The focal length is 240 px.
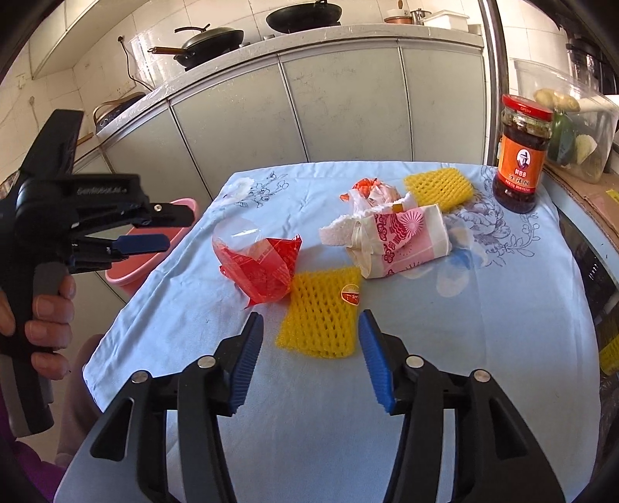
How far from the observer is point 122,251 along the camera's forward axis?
6.36 inches

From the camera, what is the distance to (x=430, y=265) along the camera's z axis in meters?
0.198

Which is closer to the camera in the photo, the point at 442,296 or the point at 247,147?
the point at 442,296

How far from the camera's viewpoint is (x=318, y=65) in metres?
0.568

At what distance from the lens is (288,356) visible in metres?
0.170

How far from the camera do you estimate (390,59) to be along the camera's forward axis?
545mm

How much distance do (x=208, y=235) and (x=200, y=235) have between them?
0.036 feet

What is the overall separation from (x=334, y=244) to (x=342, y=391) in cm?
12.8

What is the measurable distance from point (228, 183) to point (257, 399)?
1.215 ft

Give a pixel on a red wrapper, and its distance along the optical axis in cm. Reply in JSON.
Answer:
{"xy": [267, 271], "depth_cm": 18.1}

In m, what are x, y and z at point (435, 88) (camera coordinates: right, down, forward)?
(0.441, -0.590, 0.603)

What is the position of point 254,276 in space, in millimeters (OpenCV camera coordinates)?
(-43, 16, 179)

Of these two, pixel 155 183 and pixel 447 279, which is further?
pixel 155 183

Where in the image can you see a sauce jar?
(520, 155)

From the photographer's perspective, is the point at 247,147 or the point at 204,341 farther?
the point at 247,147

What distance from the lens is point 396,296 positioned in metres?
0.186

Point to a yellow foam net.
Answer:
(321, 313)

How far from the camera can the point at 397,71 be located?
57.3 cm

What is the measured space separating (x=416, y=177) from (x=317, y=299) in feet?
0.628

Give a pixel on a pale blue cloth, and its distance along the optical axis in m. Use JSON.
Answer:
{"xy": [480, 329], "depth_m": 0.142}

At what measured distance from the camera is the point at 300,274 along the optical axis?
0.679ft
